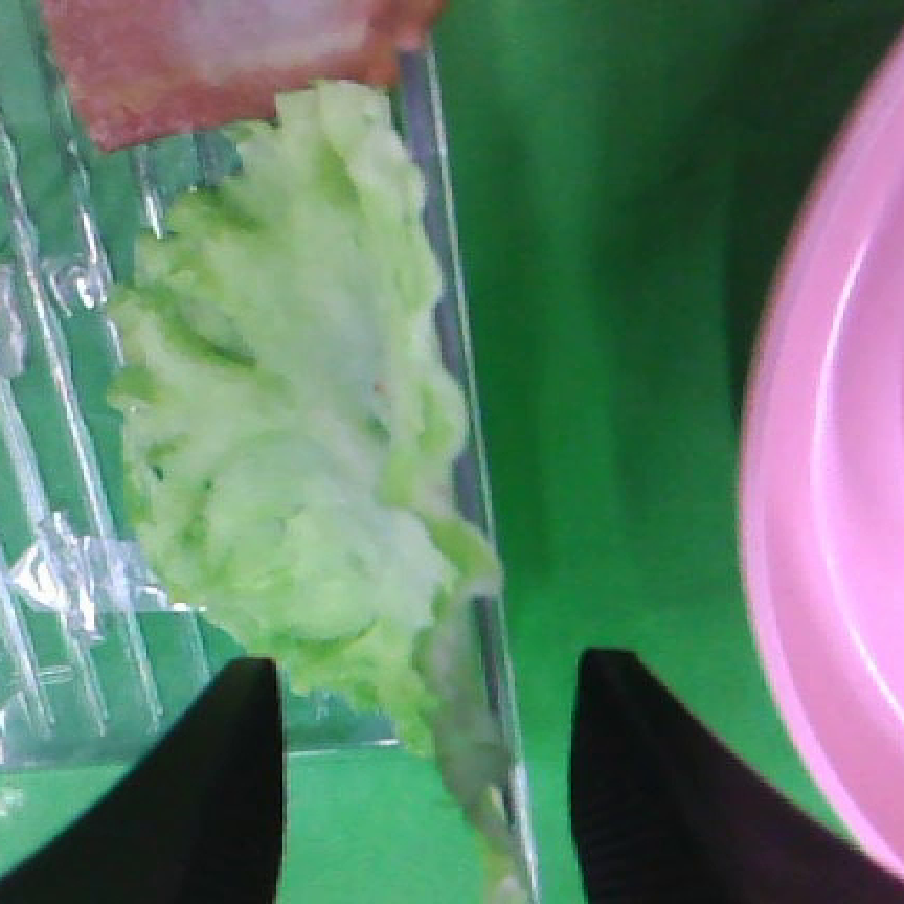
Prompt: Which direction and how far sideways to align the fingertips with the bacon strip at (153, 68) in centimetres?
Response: Roughly 3.9 cm to the left for the bacon strip.

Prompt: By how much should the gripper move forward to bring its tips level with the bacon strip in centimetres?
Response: Roughly 6.5 cm.

